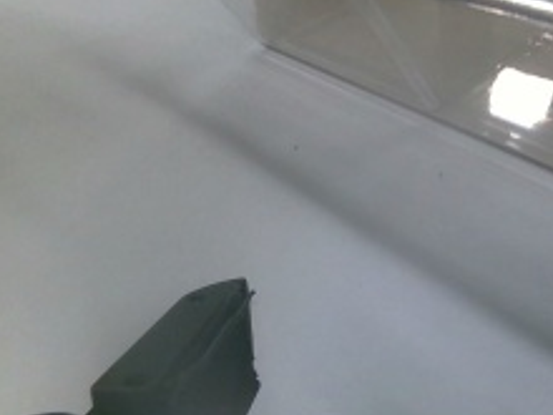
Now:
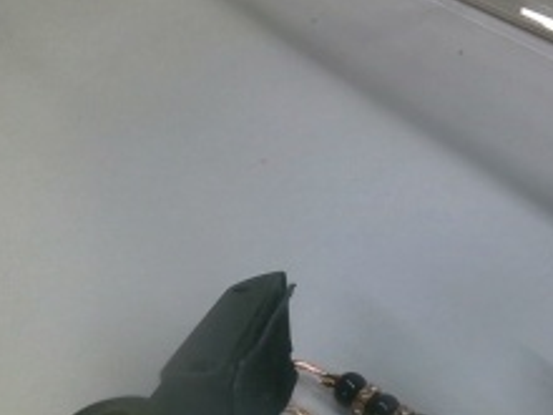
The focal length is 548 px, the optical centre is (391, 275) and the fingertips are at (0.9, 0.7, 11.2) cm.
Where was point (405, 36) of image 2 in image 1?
[385, 159]
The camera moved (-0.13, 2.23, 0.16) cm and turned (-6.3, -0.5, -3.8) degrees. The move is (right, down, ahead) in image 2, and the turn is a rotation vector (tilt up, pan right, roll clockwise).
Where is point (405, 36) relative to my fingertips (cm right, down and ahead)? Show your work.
In image 1: (385, 159)
Lens distortion: small
Corrected for the turn = (385, 159) rotated by (6.3, 0.5, 3.8) degrees = (400, 94)
Shift in y = 94 - 36 = 58 px
Pixels from centre = 94 - 275 = -181 px
Depth = (focal length * move down - pixels from centre * move ahead) / shift = (548 * 2.23 - (-181) * 0.16) / 58 = (1222.04 - (-28.96)) / 58 = 1251 / 58 = 21.6 cm
Right of the camera = (x - centre x) * depth / focal length = (405 - 391) * 21.6 / 548 = 0.6 cm
Down from the camera = (y - centre y) * depth / focal length = (36 - 275) * 21.6 / 548 = -9.4 cm
From the fingertips = (right, down, depth) - fingertips = (0.6, -9.4, 21.6) - (0.9, 0.7, 11.2) = (-0.3, -10.1, 10.4) cm
Between the fingers? no
